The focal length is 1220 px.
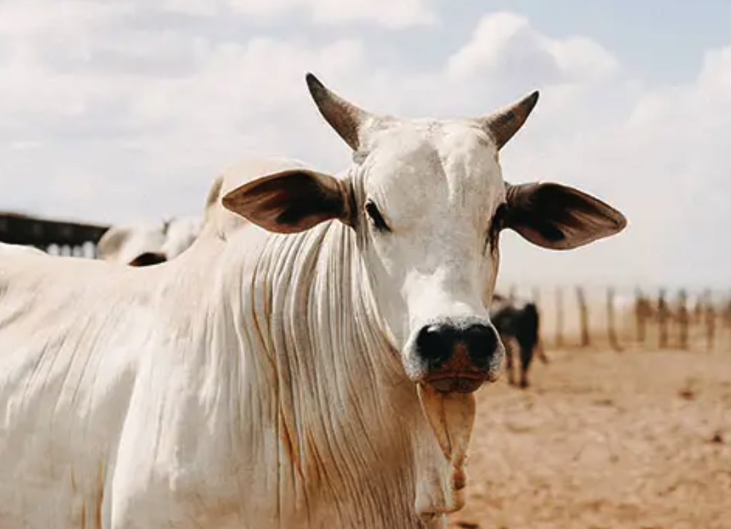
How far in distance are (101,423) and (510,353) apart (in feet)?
53.8

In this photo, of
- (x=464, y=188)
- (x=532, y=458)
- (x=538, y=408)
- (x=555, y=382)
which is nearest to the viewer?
(x=464, y=188)

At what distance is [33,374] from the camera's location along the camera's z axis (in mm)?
3639

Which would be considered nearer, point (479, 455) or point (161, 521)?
point (161, 521)

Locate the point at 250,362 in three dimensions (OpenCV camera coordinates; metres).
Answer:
(-0.31, 0.26, 3.29)

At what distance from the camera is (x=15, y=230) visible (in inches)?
475

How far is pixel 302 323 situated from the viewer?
3305 millimetres

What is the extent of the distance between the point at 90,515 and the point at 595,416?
420 inches

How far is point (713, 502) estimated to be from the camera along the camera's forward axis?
870 centimetres

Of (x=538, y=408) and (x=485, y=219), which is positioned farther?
(x=538, y=408)

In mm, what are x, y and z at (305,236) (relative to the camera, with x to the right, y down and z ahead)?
(-169, -77, 3414)

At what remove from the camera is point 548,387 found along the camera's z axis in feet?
59.5

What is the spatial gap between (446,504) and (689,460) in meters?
7.58

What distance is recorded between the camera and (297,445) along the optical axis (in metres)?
3.23

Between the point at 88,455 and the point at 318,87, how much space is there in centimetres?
120

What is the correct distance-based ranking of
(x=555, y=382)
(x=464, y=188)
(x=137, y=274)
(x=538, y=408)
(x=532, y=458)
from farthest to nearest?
(x=555, y=382)
(x=538, y=408)
(x=532, y=458)
(x=137, y=274)
(x=464, y=188)

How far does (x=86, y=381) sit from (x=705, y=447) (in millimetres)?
8407

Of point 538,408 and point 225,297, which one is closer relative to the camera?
point 225,297

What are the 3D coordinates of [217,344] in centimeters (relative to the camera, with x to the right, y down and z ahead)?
(-40, 22, 332)

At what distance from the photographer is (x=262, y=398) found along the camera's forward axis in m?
3.26

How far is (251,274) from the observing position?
133 inches

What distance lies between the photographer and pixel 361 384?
3.24 m

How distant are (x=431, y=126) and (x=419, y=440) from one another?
0.81 m
